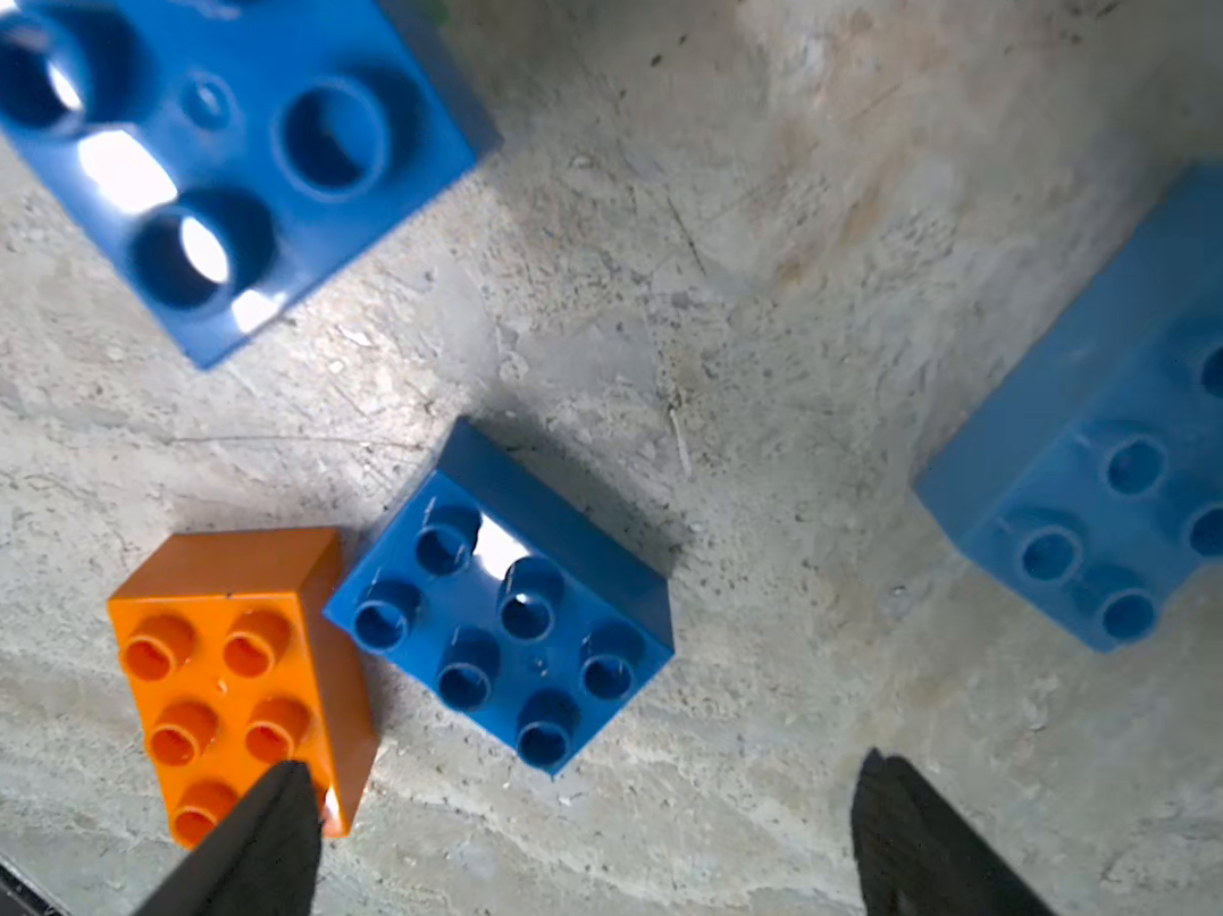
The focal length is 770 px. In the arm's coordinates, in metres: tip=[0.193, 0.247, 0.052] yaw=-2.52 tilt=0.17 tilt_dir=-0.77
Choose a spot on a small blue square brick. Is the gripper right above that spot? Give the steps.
Small blue square brick: pixel (504, 624)
Where the gripper would land: (573, 648)
Error right in the image ≈ -0.010 m
Error up in the image ≈ 0.006 m
Image right, in the arm's axes = (cos(yaw), sin(yaw)) = (cos(-2.52), sin(-2.52)) = (-0.813, -0.582)
Image up, in the arm's axes = (-sin(yaw), cos(yaw)) = (0.582, -0.813)
Move = error right * image right + error up * image up = -0.010 * (-0.813, -0.582) + 0.006 * (0.582, -0.813) = (0.012, 0.001) m
Goal = tip + move = (0.193, 0.247) + (0.012, 0.001) = (0.205, 0.248) m
Length of the move = sqrt(0.012^2 + 0.001^2) = 0.012 m
Lined up (within 0.02 m)? 0.012 < 0.02, so yes
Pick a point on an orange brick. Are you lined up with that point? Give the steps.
Orange brick: pixel (245, 674)
Where the gripper would land: (573, 648)
Error right in the image ≈ -0.052 m
Error up in the image ≈ -0.004 m
Image right, in the arm's axes = (cos(yaw), sin(yaw)) = (cos(-2.52), sin(-2.52)) = (-0.813, -0.582)
Image up, in the arm's axes = (-sin(yaw), cos(yaw)) = (0.582, -0.813)
Move = error right * image right + error up * image up = -0.052 * (-0.813, -0.582) + (-0.004) * (0.582, -0.813) = (0.040, 0.034) m
Goal = tip + move = (0.193, 0.247) + (0.040, 0.034) = (0.233, 0.281) m
Length of the move = sqrt(0.040^2 + 0.034^2) = 0.052 m
Lined up (within 0.02 m)? 0.052 >= 0.02, so no
